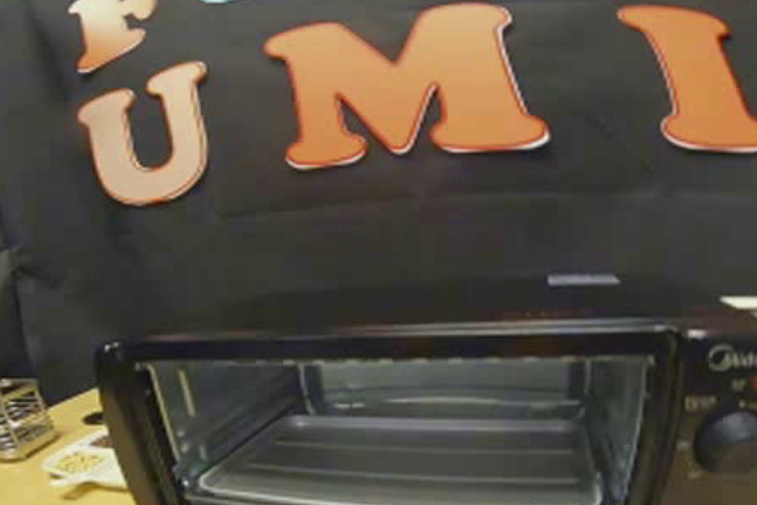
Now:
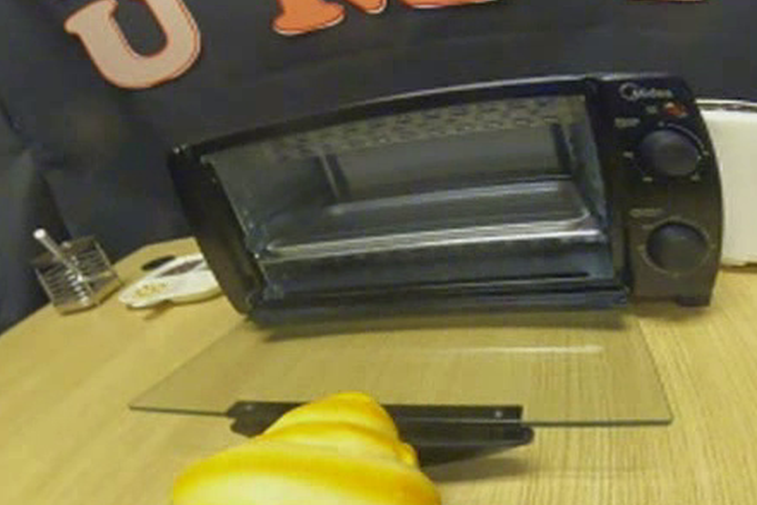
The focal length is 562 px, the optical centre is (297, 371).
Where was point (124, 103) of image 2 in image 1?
[114, 219]
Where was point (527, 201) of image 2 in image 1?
[530, 452]
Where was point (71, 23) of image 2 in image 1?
[84, 112]
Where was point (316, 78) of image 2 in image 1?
[317, 225]
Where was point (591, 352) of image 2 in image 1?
out of view
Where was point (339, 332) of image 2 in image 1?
out of view
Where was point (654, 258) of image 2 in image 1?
out of view
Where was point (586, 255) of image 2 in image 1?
out of view
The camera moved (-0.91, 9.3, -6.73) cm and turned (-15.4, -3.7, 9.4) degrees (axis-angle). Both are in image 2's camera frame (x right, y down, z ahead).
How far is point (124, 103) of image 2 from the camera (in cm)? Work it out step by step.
Match in image 1: (114, 219)
Lens distortion: too large to triangulate
Estimated depth: about 96.2 cm
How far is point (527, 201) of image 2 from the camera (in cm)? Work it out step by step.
Match in image 1: (530, 452)
Lens distortion: too large to triangulate
Estimated depth: about 39.1 cm
